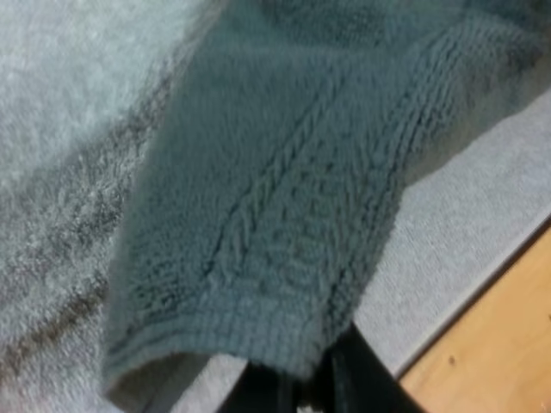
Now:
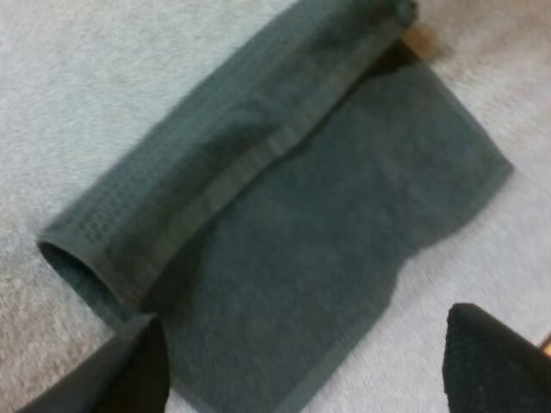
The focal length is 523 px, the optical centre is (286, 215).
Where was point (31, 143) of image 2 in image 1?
out of view
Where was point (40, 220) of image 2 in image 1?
out of view
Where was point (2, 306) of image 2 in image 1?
out of view
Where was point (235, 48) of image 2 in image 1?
out of view
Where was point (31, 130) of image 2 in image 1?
out of view
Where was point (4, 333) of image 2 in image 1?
out of view
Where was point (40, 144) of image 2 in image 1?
out of view
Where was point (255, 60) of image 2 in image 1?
out of view
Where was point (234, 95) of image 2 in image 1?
out of view
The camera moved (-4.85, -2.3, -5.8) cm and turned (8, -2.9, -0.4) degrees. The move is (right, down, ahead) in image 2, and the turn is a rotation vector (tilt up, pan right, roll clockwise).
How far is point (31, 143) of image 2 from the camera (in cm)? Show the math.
Match in image 1: out of view, so can't triangulate
Depth by eye ≈ 31.8 cm
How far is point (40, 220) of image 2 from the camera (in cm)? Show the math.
Match in image 1: out of view, so can't triangulate
Depth by eye ≈ 31.4 cm
